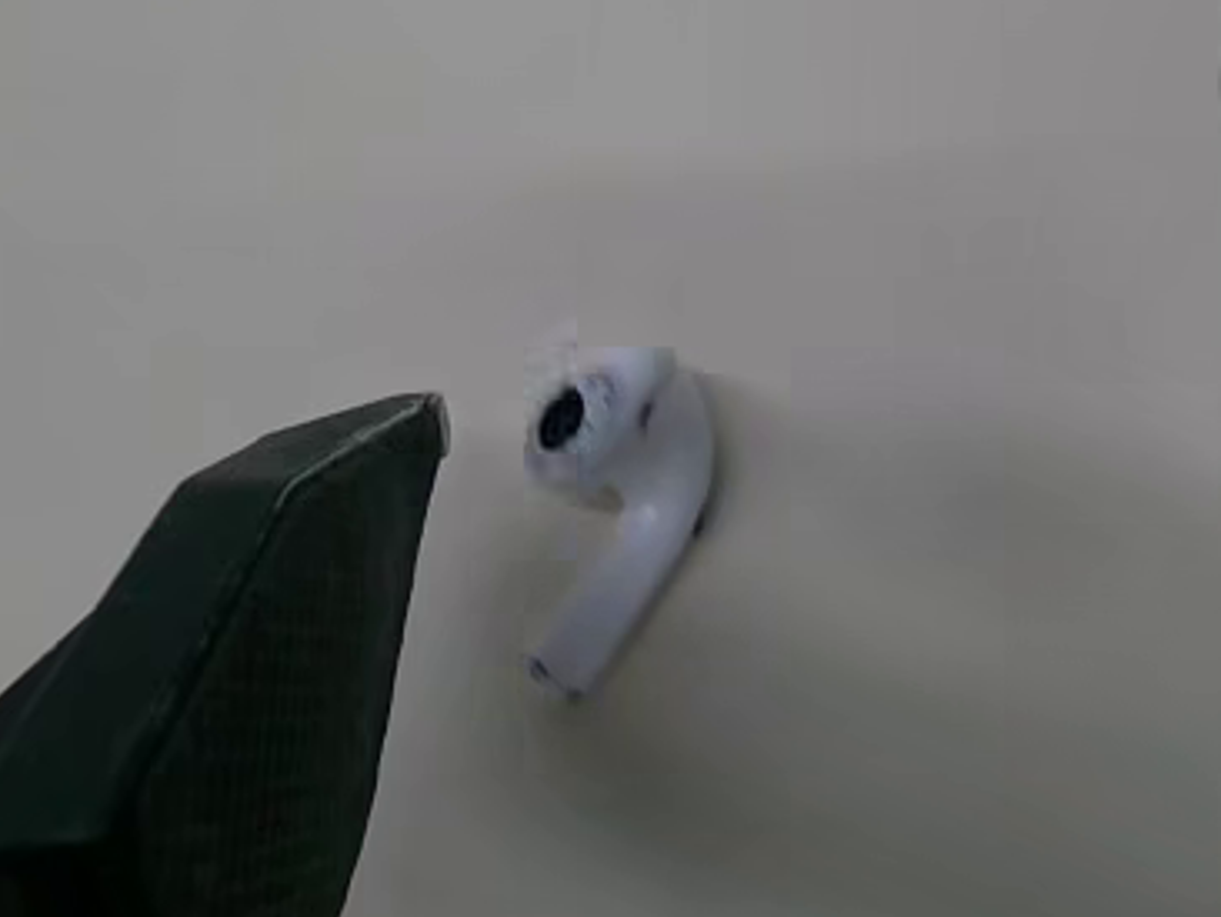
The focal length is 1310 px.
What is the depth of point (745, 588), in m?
0.120
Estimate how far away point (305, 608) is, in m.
0.074
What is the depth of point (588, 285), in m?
0.132
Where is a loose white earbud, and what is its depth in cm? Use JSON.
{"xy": [668, 468], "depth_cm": 11.8}
